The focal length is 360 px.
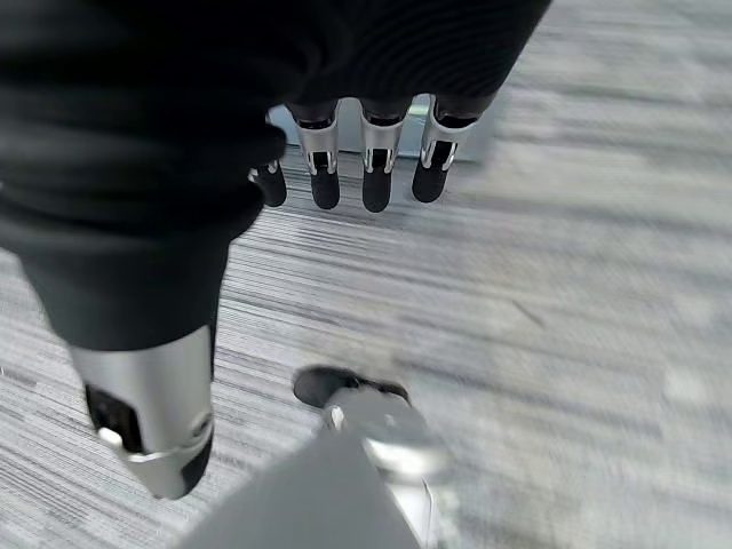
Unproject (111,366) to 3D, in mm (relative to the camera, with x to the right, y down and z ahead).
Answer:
(-39, 12, 61)

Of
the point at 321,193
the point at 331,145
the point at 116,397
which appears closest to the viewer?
the point at 116,397

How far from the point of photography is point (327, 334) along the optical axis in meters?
0.617

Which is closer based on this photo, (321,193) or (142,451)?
(142,451)

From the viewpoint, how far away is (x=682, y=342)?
514 millimetres

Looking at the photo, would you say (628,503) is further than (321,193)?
Yes

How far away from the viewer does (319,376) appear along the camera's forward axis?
58.6 cm

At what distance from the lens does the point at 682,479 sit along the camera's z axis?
1.601ft

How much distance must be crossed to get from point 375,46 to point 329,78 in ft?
0.040

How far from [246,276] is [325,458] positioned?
51.1 centimetres

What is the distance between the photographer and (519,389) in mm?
541

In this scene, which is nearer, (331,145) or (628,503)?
(331,145)

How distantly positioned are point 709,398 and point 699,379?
2.8 cm

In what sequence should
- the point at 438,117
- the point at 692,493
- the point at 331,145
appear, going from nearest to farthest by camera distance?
the point at 438,117, the point at 331,145, the point at 692,493

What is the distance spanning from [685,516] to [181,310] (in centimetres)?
70.1

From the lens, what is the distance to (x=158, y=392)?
68mm

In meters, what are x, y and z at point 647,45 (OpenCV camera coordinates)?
(0.507, -0.419, 0.610)

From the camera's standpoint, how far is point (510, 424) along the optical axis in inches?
21.10

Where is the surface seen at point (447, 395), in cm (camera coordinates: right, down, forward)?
(15.2, 15.7, 55.6)

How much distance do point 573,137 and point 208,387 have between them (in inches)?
27.90

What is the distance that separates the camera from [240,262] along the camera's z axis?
2.253ft

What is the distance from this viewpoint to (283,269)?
2.168ft

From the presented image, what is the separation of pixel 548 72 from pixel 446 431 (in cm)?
62.9
